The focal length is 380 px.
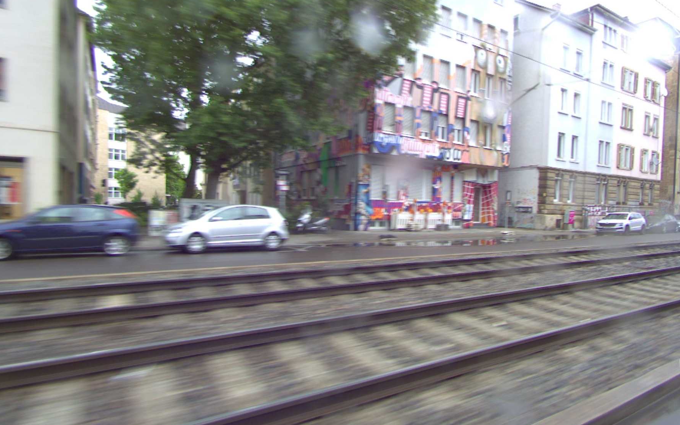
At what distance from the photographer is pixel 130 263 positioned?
29.8 feet

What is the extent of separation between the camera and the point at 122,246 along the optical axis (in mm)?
10880

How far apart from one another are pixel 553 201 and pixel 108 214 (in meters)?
29.3

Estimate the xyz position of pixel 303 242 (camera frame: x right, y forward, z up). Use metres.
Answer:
(-1.52, 15.63, -1.20)

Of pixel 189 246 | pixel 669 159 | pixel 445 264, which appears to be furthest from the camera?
pixel 669 159

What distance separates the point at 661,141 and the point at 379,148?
123 ft

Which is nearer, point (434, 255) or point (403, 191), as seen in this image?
point (434, 255)

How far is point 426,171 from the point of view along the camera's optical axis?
82.5ft

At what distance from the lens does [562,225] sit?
96.0 ft

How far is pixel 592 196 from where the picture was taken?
32321 mm

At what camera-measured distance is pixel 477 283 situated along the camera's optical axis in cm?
732

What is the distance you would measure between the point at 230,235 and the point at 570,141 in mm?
28990

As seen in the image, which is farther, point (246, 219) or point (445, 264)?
point (246, 219)

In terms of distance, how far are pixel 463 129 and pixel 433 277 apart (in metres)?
19.8

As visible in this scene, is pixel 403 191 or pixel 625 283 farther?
pixel 403 191

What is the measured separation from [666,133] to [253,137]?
45110 millimetres

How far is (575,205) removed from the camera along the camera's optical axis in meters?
30.7

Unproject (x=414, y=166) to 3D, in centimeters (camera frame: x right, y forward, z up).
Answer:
(479, 2453, 283)

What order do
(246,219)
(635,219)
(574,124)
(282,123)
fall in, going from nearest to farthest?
(246,219)
(282,123)
(635,219)
(574,124)

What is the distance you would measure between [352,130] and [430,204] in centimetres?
729

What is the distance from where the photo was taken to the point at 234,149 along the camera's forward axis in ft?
61.1

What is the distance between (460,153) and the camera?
2504cm

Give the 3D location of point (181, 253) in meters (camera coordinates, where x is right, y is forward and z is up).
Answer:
(-4.77, 11.23, -1.19)
